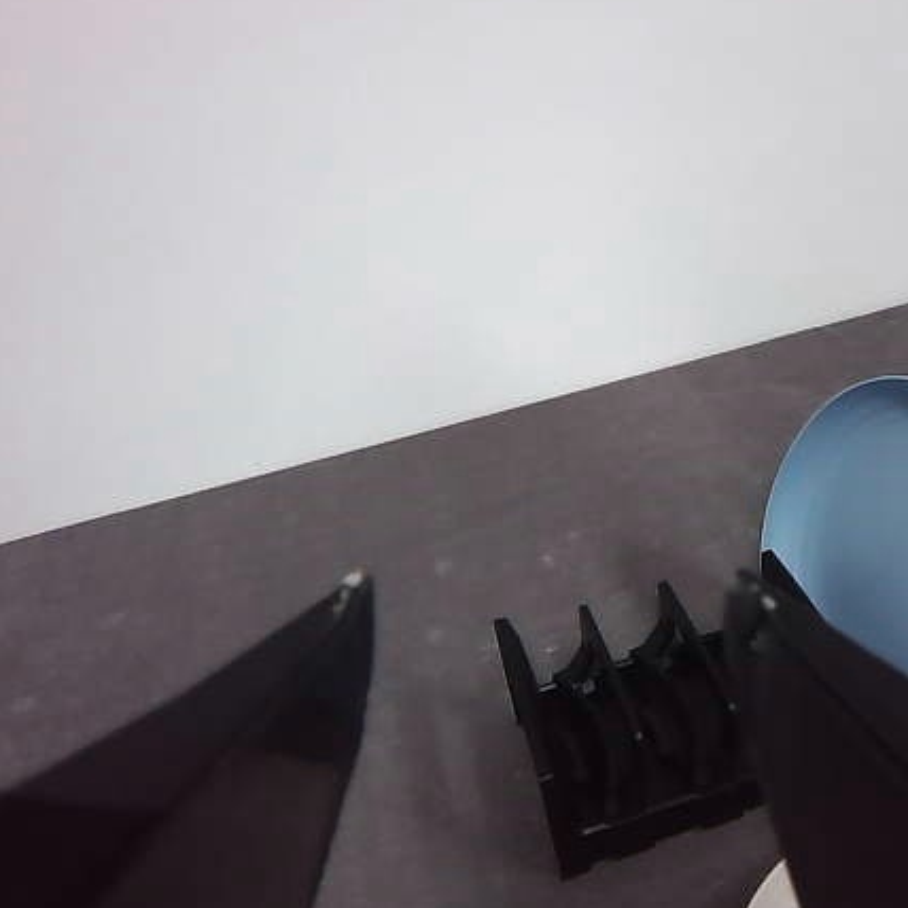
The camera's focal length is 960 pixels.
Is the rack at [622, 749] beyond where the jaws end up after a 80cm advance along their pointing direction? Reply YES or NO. NO
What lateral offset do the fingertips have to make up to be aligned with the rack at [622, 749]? right 3.9cm
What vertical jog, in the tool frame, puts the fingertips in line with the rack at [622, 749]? down 29.9cm
